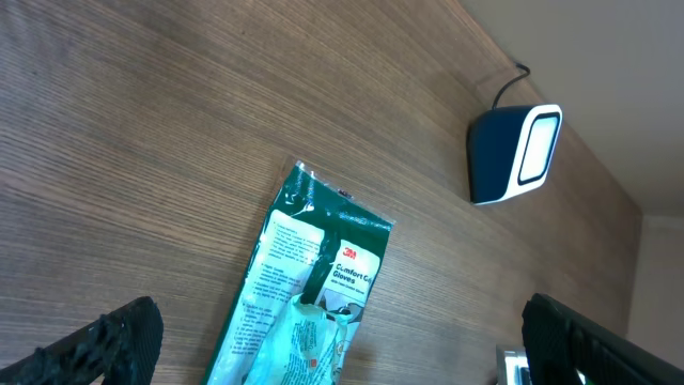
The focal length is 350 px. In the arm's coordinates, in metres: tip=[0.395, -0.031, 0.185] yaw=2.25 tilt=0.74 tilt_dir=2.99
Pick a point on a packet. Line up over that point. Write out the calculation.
Packet: pixel (322, 242)
Spot straight below the gripper: (191, 241)
Gap right in the image ≈ 0.106 m
Gap up in the image ≈ -0.006 m
Image right, in the arm's axes = (cos(yaw), sin(yaw)) = (cos(2.25), sin(2.25)) = (-0.628, 0.778)
Image up, in the arm's axes = (-sin(yaw), cos(yaw)) = (-0.778, -0.628)
Move = gap right × image right + gap up × image up = 0.106 × (-0.628, 0.778) + (-0.006) × (-0.778, -0.628) = (-0.062, 0.086) m
New position = tip + move = (0.395, -0.031) + (-0.062, 0.086) = (0.333, 0.055) m
Length of the move = √((-0.062)² + 0.086²) = 0.106 m
Lined up already (within 0.02 m)? 0.106 ≥ 0.02, so no
